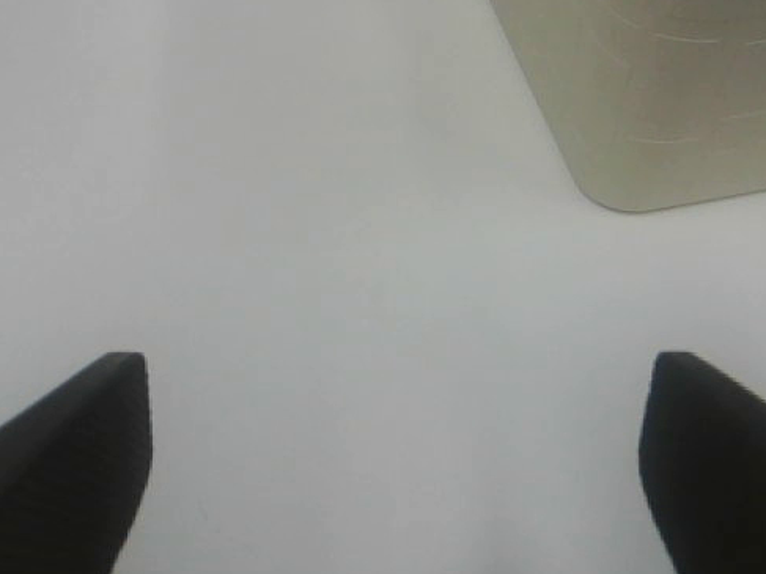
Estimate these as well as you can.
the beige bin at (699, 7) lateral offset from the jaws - Right 128 mm.
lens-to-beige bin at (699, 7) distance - 323 mm.
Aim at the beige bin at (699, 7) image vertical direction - Up.
